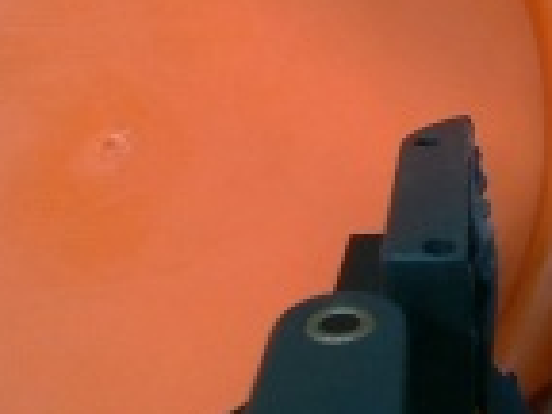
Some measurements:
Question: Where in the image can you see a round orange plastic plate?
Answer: (105, 147)

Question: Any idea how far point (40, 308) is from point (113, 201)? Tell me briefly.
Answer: Approximately 16 mm.

